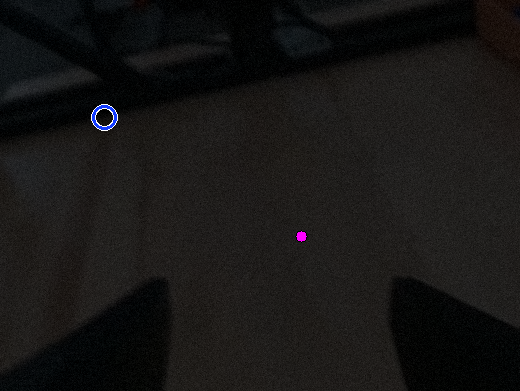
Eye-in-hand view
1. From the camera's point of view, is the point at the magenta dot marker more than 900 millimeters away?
no
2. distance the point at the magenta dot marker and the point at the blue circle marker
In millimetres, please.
approx. 332 millimeters
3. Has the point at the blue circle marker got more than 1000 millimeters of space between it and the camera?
no
